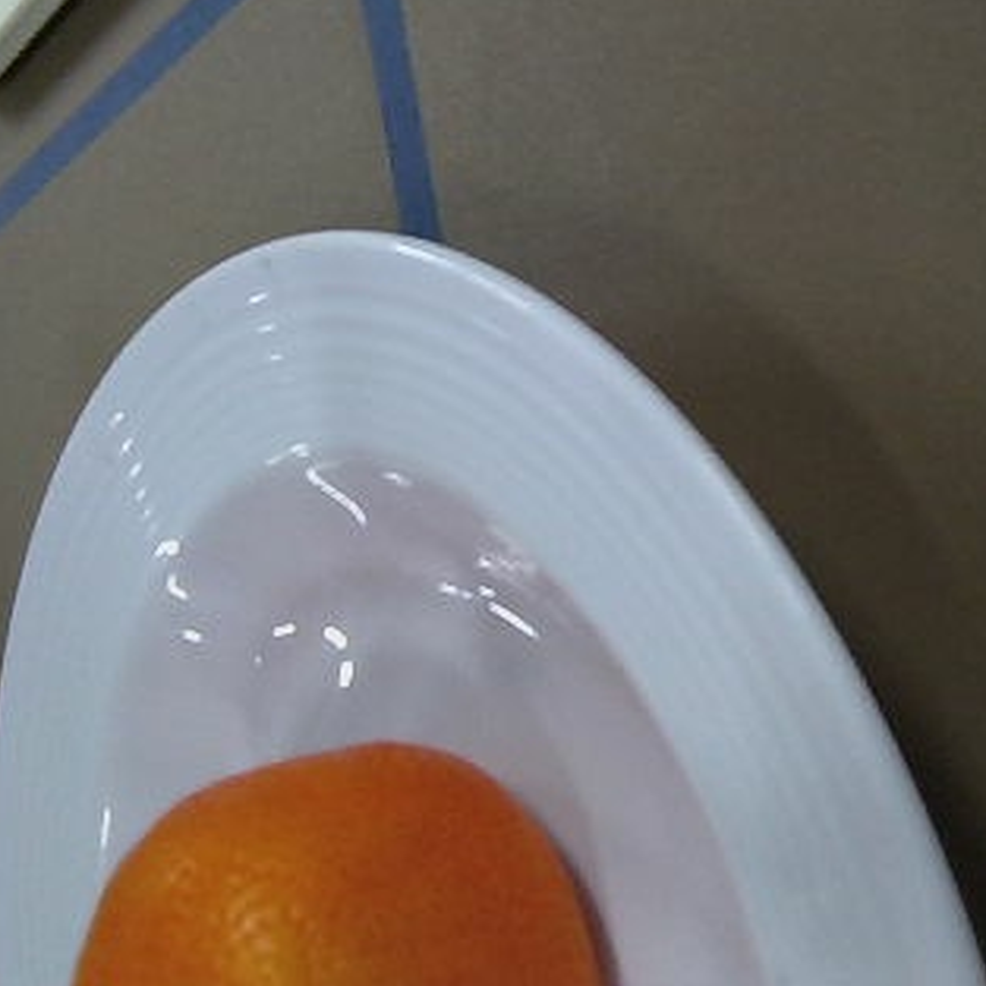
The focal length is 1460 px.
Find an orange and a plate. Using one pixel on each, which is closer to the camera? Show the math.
Orange: at (354, 918), depth ≈ 17.3 cm
Plate: at (366, 499), depth ≈ 20.9 cm
Depths: 17.3 < 20.9
Answer: orange
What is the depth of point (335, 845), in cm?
17.9
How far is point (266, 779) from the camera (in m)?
0.193
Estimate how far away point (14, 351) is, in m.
0.369
